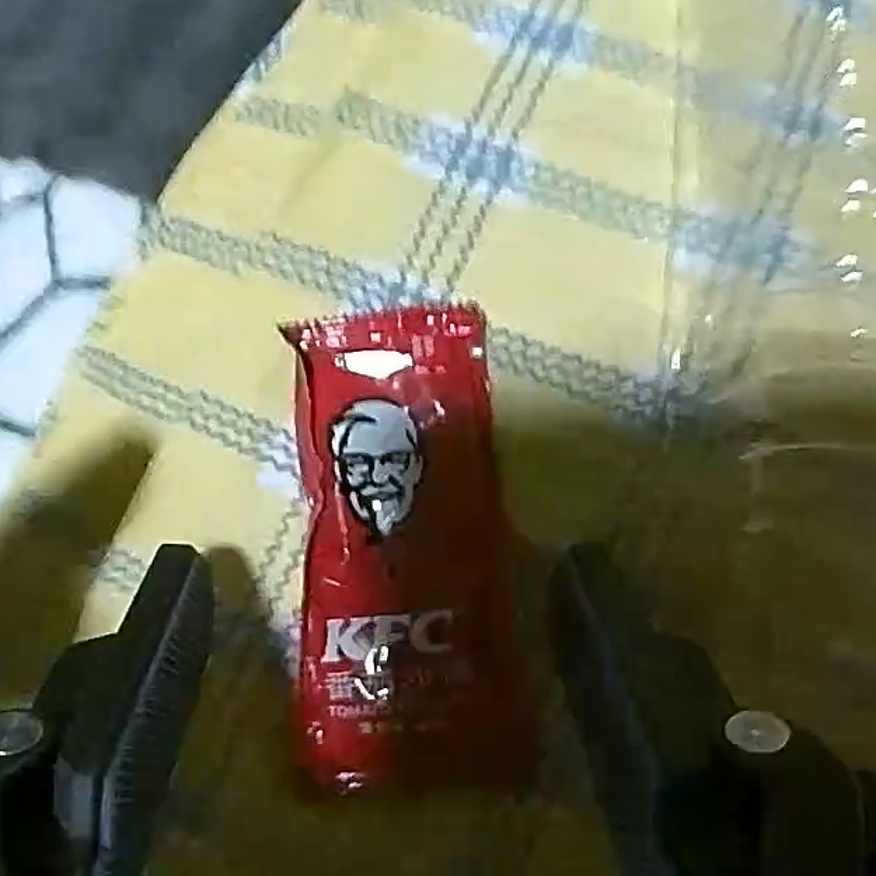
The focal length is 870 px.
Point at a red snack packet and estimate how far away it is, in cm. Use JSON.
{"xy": [407, 680], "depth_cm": 11.8}
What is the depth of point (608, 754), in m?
0.085
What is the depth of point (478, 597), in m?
0.120
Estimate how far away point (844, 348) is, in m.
0.118
